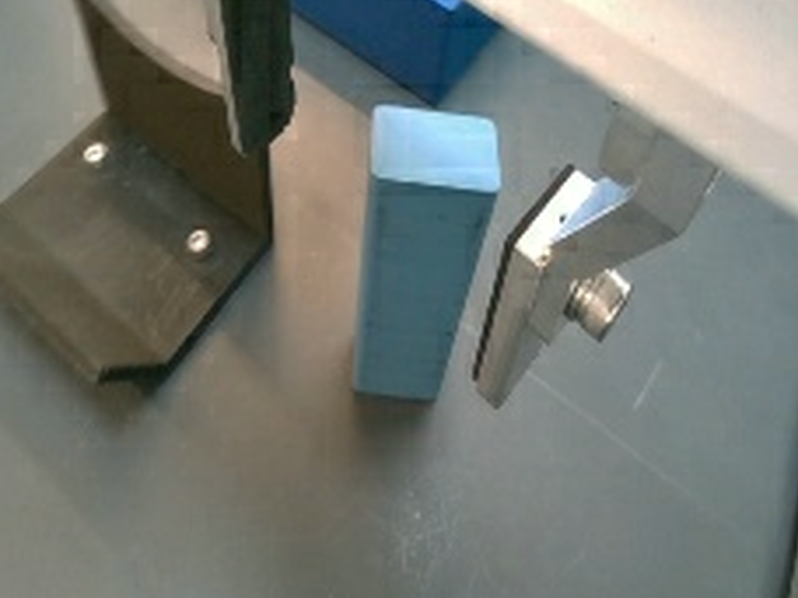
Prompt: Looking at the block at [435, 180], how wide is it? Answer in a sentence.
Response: Measured across, the block at [435, 180] comes to 3.9 centimeters.

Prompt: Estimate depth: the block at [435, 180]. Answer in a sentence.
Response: The block at [435, 180] lies at roughly 16.7 centimeters from the camera.

